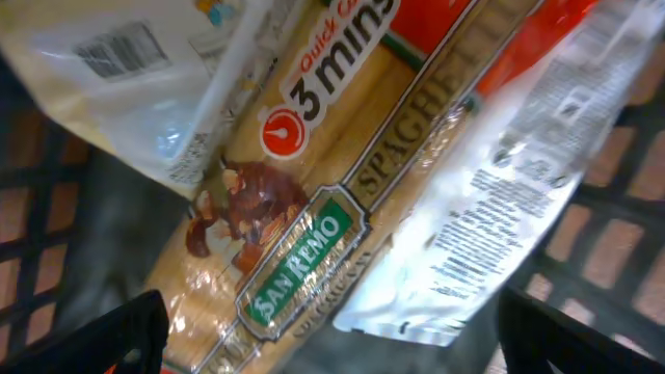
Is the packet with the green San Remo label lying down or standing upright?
It is lying down.

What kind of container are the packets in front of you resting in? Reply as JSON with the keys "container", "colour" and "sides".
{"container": "basket or crate", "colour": "black", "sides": "open grid"}

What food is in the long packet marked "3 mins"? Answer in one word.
Spaghetti

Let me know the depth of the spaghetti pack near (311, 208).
13.0 cm.

